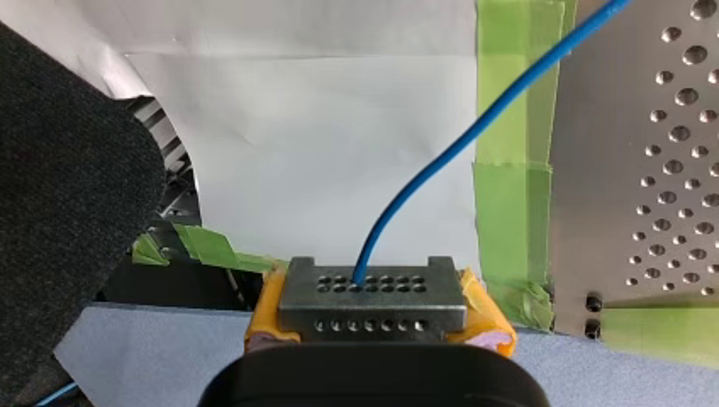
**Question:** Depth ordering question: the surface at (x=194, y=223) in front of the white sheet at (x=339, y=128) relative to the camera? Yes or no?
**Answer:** no

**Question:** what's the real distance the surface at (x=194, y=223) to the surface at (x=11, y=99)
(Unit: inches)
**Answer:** About 6.9 in, straight-line.

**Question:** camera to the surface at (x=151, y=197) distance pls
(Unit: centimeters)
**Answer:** About 41.2 cm from the camera.

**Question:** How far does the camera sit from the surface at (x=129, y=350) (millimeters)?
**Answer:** 521 mm from the camera.

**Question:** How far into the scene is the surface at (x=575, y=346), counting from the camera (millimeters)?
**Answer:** The camera is 383 mm from the surface at (x=575, y=346).

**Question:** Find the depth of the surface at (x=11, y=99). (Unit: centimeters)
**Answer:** Estimated at 36.8 cm.

